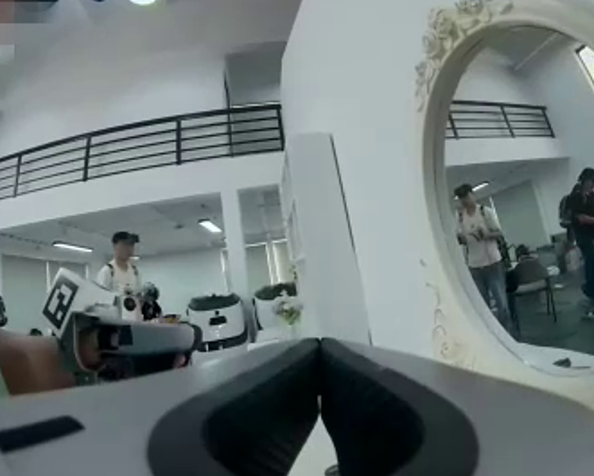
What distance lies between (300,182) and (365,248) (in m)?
0.48

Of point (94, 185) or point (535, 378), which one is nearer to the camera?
point (535, 378)

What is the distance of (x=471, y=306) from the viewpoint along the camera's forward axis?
0.49 m

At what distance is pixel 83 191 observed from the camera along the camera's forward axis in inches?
132.95

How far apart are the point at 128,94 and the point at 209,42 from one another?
146.0cm

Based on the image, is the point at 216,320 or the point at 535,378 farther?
the point at 216,320

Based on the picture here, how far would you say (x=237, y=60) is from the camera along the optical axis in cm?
369.5

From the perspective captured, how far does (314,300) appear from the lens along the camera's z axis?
129.6 cm

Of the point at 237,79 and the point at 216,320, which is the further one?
the point at 237,79

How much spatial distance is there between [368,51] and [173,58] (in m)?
4.15

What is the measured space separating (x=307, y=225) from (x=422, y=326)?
0.76 metres

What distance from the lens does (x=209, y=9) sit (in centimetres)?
326.7

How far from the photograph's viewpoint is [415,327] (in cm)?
74.6

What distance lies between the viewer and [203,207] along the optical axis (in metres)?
3.71

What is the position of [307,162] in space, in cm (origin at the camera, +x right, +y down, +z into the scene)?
(5.3, -39.1, 136.9)

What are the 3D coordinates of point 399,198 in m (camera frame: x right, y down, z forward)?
(0.283, -0.107, 0.711)

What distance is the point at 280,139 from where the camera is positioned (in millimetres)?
3530

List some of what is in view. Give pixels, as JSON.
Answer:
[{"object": "mirror", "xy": [564, 203]}]
